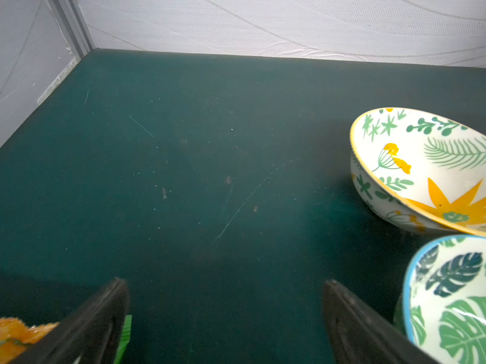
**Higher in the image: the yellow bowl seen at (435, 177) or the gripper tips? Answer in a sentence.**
The yellow bowl seen at (435, 177) is higher in the image.

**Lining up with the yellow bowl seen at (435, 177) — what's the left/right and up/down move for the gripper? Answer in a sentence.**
To aim the arm at the yellow bowl seen at (435, 177), jog it 19.2 cm to the right and 0.3 cm up.

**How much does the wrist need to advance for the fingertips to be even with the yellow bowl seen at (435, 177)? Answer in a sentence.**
Along the gripper's pointing direction, the yellow bowl seen at (435, 177) lies ahead of the fingertips by 10.3 cm.

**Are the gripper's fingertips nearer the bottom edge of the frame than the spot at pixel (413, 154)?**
Yes.

